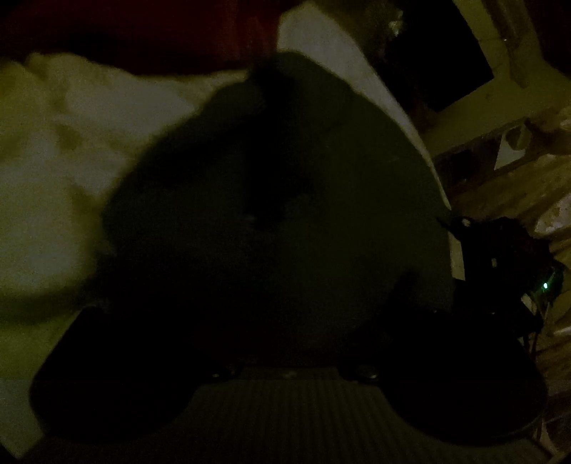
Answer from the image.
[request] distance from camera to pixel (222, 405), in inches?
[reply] approximately 2.1 inches
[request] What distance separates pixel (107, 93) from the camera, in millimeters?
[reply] approximately 143 millimeters
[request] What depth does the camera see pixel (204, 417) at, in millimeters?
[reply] approximately 47 millimeters
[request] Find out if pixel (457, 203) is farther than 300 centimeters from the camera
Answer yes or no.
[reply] no
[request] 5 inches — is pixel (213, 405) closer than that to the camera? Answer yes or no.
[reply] yes
